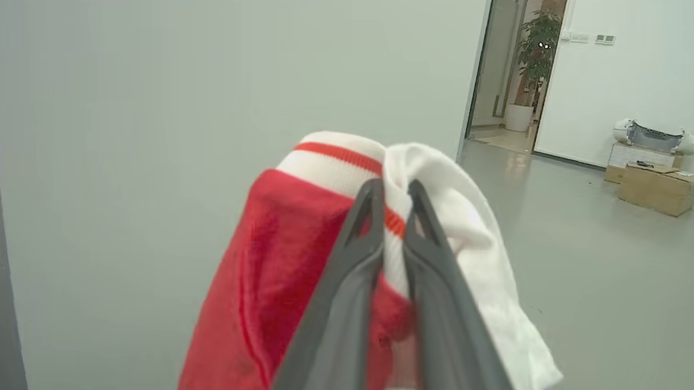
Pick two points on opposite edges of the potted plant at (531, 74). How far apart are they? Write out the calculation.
True size ≈ 134.2 cm
Edge pixels: (520, 131), (544, 12)
Size in the image = sqrt((544 - 520)^2 + (131 - 12)^2) = 121 px
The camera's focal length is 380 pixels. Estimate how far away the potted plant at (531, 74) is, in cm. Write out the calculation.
Depth = focal length * true size / size in the image = 380 * 134.2 / 121 = 421.5 cm
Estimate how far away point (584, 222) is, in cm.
229.4
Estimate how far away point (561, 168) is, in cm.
361.0
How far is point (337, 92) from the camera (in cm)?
74.2
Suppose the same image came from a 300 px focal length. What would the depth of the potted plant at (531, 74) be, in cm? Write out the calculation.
Depth = focal length * true size / size in the image = 300 * 134.2 / 121 = 332.7 cm
